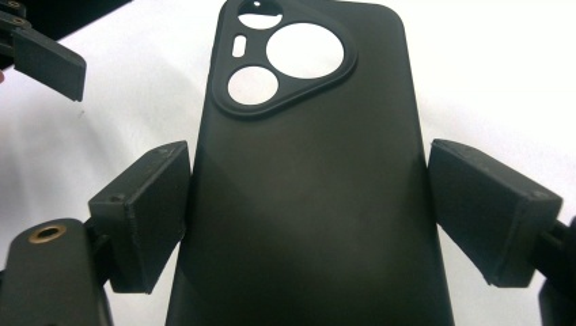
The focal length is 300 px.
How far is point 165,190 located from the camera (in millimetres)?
75

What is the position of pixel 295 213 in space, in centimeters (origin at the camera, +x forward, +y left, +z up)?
(8.0, -0.2, -1.4)

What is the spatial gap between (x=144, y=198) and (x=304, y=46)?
232 mm

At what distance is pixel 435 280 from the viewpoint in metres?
0.08

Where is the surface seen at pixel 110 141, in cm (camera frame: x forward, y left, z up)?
(24.4, 14.7, 1.7)

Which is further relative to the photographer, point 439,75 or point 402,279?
point 439,75

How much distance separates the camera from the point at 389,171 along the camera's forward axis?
3.38 inches

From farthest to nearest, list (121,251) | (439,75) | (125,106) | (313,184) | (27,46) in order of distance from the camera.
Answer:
(125,106) > (439,75) > (27,46) > (313,184) > (121,251)

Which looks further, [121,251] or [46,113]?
[46,113]

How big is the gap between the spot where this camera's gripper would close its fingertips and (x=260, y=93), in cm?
13.5

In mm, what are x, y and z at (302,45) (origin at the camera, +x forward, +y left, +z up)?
(265, -13, 105)

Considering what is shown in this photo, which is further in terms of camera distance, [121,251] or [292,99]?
[292,99]

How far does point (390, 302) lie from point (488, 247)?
1.11 inches

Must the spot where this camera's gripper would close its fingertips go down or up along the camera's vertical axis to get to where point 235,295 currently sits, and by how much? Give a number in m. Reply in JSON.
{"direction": "down", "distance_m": 0.027}

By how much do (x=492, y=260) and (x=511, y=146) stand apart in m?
0.14

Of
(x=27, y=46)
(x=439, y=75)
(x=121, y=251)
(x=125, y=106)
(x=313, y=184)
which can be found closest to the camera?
(x=121, y=251)

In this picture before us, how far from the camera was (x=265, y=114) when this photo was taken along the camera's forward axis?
0.09m

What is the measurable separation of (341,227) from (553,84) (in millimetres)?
212

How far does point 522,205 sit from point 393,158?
0.107ft

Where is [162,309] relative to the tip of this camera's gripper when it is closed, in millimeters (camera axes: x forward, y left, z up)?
(51, 79, -75)

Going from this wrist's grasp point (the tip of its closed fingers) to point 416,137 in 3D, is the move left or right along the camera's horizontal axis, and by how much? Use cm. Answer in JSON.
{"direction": "right", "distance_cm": 3.1}

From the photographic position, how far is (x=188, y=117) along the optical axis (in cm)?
24.2

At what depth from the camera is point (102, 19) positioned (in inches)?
14.32

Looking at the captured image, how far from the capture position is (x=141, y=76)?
284 mm

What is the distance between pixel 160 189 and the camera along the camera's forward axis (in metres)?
0.07

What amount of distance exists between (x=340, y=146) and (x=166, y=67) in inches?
9.95

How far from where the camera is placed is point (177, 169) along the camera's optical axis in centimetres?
8.0
